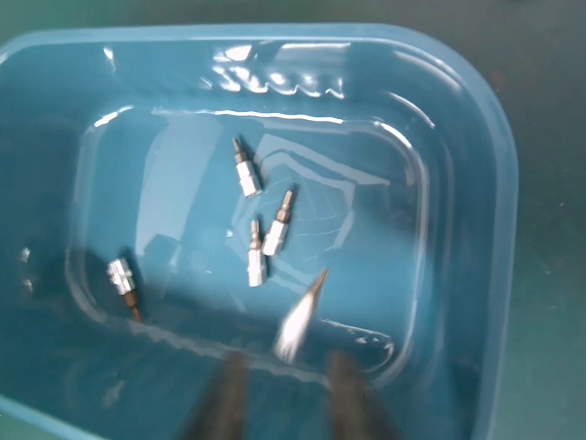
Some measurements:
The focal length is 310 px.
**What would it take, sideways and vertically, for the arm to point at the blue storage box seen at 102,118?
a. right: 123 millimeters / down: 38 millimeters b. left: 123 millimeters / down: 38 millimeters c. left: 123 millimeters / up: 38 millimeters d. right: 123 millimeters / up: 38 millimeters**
c

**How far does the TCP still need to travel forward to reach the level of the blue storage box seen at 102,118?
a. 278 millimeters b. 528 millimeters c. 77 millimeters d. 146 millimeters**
d

